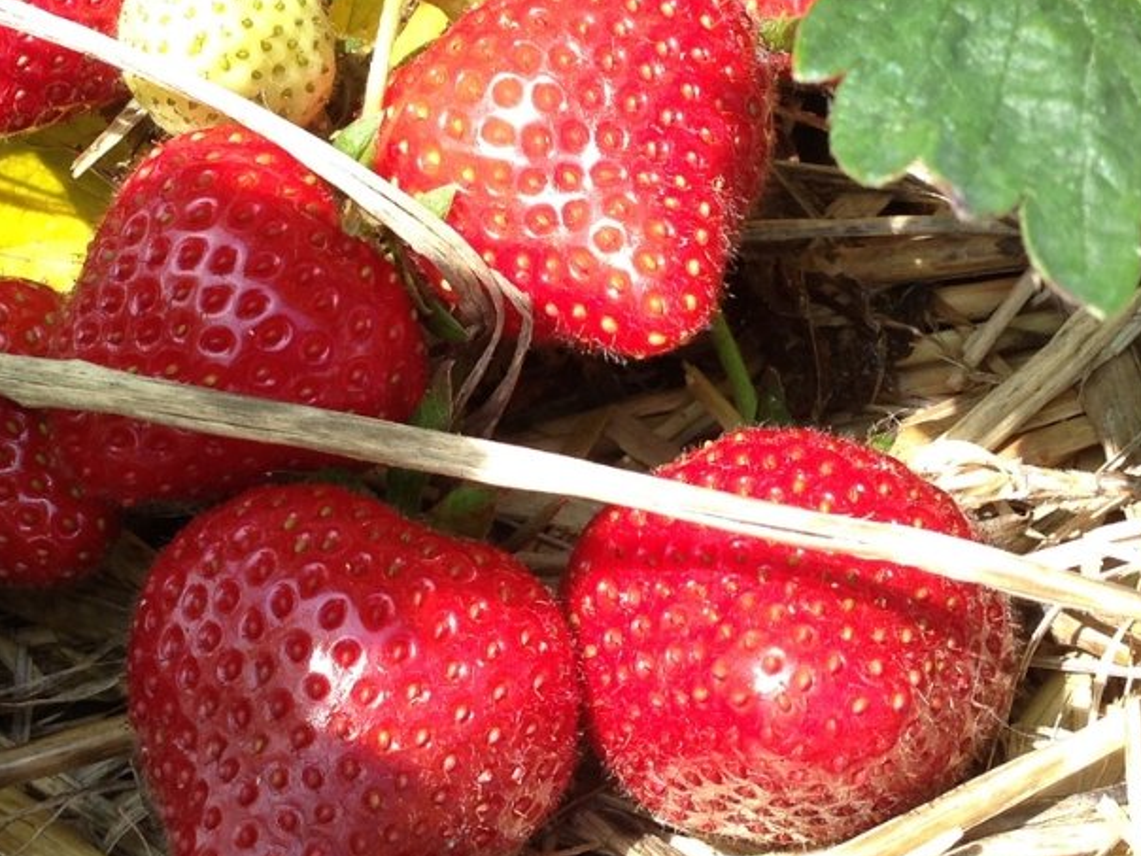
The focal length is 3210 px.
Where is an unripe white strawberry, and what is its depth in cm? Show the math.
Pixel: (235, 31)
Edge pixels: (121, 6), (337, 57)
Span in the image = sqrt((337 - 121)^2 + (57 - 6)^2) = 222 px
Actual span: about 1.8 cm
Distance = focal length * actual span / span in the image = 3210 * 1.8 / 222 = 26.0 cm
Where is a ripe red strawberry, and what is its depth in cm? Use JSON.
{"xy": [342, 715], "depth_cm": 24.4}
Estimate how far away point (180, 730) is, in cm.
24.9
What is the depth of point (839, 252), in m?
0.290
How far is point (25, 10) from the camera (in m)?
0.263
